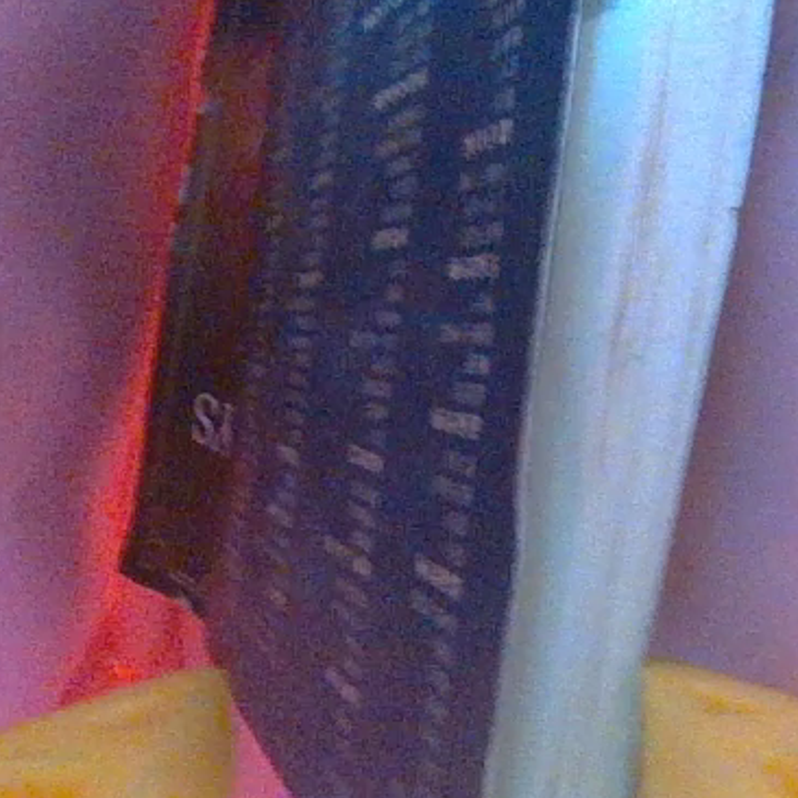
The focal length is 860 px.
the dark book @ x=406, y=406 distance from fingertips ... 1.3 in
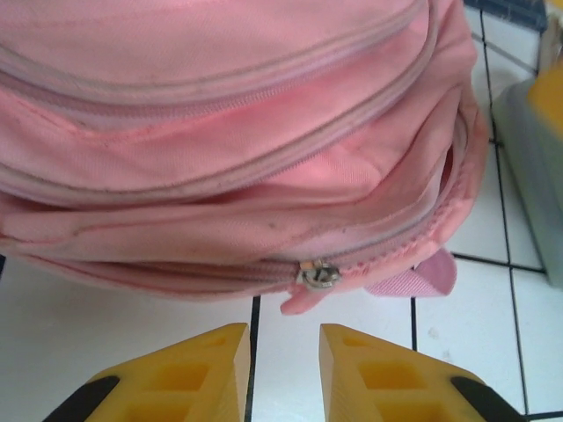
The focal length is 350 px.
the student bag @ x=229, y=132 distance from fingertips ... 2.8 in
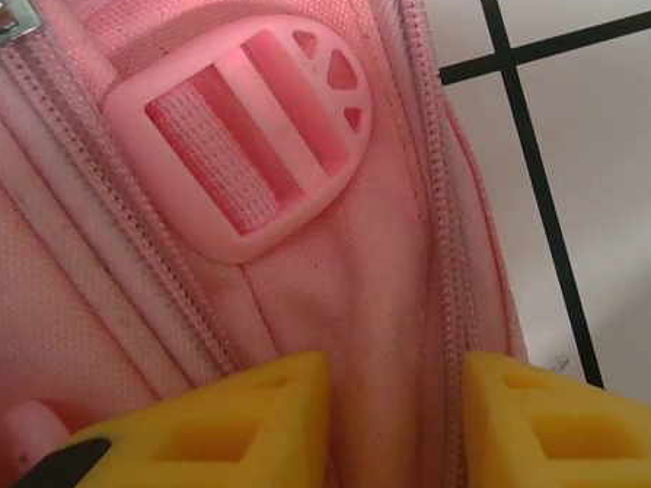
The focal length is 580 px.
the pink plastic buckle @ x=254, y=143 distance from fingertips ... 1.8 in
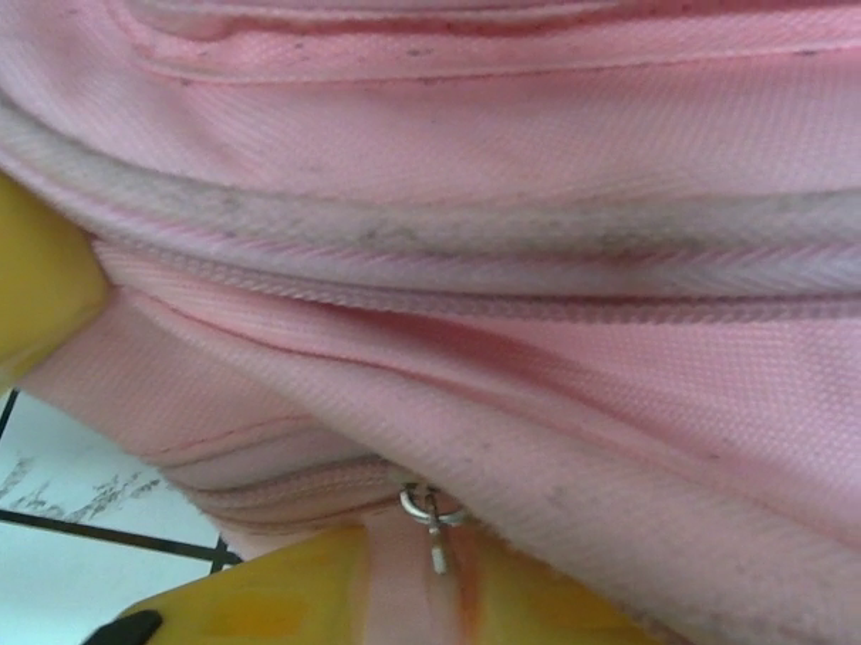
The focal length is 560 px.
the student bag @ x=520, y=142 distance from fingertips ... 2.6 in
